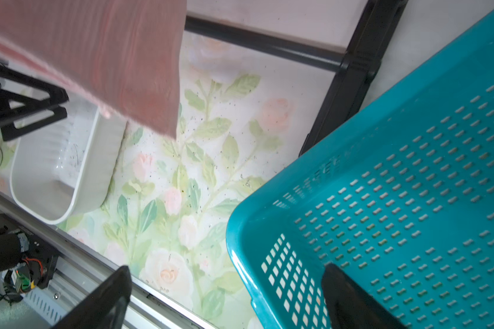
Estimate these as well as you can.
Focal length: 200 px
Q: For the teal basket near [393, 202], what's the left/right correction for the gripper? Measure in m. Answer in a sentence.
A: To line the gripper up with the teal basket, it needs to move 0.184 m to the right.
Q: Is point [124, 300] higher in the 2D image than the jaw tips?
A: No.
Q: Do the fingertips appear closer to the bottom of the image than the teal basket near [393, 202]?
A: Yes.
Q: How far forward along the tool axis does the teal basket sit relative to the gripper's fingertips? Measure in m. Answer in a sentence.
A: The forward distance from the fingertips along the approach axis to the teal basket is 0.116 m.
